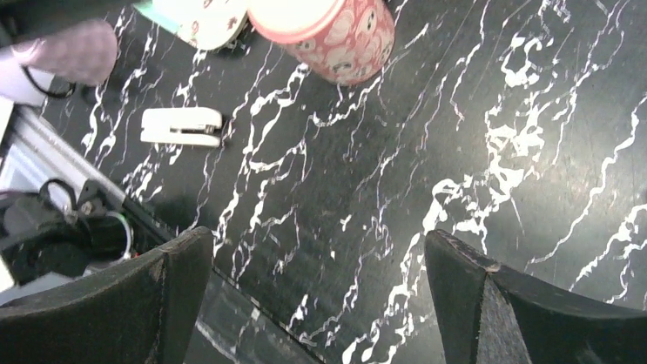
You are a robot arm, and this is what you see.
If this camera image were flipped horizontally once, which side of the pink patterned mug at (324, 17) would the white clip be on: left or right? right
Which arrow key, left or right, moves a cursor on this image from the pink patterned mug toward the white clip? left
